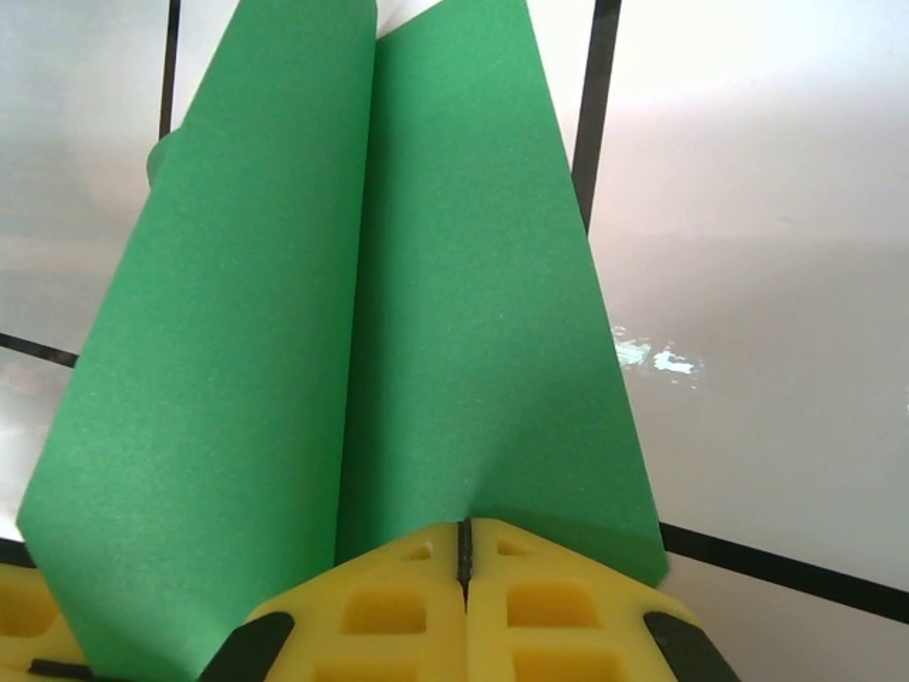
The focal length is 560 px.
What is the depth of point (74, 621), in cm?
8.2
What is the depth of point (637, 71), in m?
0.081
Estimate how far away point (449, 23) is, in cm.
9.3
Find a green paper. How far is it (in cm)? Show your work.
Pixel: (487, 404)
Opposite edges: (504, 519), (539, 61)
Apparent size = sqrt((539 - 504)^2 + (519 - 61)^2) = 459 px
Physical size: about 7.2 cm
Distance = focal length * physical size / apparent size = 560 * 7.2 / 459 = 8.8 cm
